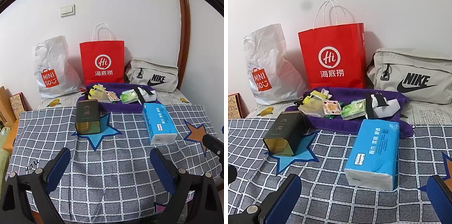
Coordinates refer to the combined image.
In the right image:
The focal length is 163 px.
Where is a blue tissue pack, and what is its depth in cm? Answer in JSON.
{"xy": [375, 154], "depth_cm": 30.1}
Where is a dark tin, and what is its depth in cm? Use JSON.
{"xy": [284, 136], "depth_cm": 35.9}
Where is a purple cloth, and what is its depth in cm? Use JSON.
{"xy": [345, 125], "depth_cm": 43.3}
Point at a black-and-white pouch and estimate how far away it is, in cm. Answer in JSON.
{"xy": [382, 107], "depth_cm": 43.9}
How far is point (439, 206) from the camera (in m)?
0.087
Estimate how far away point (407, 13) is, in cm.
52.7
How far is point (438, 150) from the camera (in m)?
0.373
